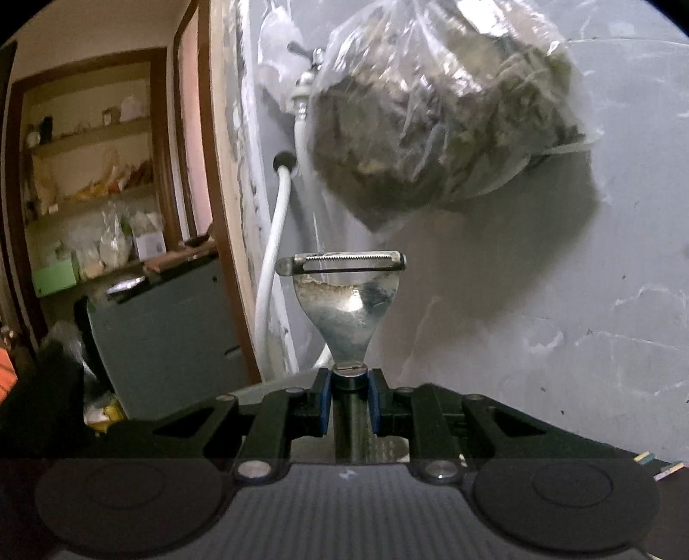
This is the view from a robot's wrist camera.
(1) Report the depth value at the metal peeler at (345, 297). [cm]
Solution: I'd say 12.8 centimetres.
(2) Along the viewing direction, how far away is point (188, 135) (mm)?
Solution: 1259 millimetres or so.
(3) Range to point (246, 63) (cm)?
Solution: Its depth is about 44.1 centimetres.
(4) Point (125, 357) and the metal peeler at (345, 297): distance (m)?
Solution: It comes to 0.842 metres.
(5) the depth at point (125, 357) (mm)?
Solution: 698 millimetres or so.
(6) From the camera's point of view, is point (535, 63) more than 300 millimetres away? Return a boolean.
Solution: false
